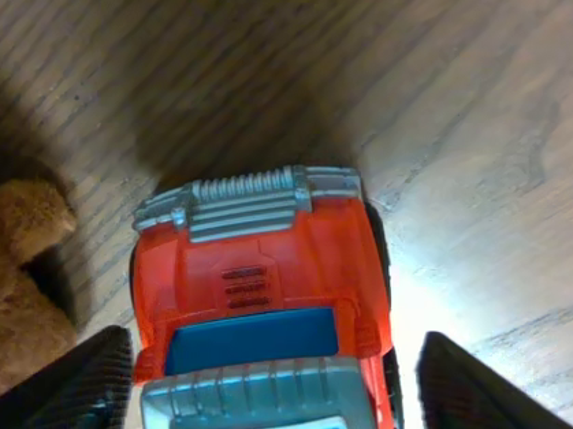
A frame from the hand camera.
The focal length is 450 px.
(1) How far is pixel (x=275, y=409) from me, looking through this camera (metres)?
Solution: The camera is 0.071 metres from pixel (x=275, y=409).
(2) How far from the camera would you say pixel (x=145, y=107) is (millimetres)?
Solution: Roughly 118 millimetres from the viewpoint.
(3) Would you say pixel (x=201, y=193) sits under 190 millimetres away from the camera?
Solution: yes
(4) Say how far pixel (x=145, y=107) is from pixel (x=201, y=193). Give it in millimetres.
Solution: About 34 millimetres.
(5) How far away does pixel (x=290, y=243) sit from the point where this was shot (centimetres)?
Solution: Its depth is about 9.0 centimetres.
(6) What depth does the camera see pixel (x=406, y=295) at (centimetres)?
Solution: Roughly 14.0 centimetres from the viewpoint.
